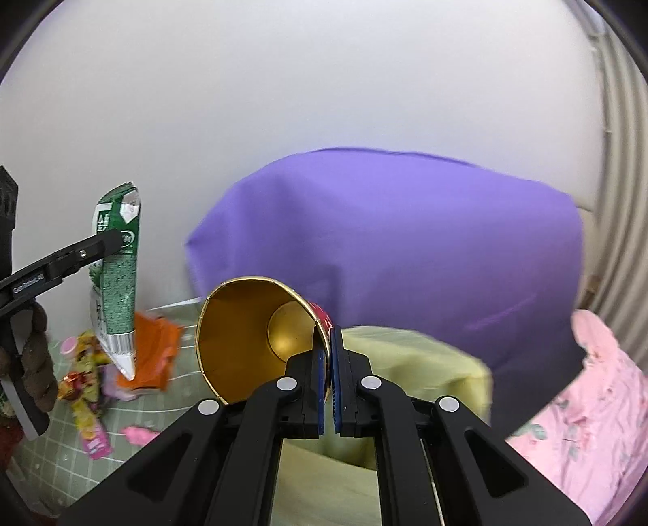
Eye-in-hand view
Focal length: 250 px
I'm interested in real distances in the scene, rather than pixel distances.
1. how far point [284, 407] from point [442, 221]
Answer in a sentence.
It's about 33.0 cm.
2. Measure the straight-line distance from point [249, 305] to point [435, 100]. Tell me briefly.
Roughly 45.1 cm in a straight line.
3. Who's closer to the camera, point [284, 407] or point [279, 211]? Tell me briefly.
Looks like point [284, 407].
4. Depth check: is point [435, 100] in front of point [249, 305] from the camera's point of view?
no
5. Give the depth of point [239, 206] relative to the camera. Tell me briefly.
About 30.9 cm from the camera.
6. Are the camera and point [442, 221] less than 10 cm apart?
no
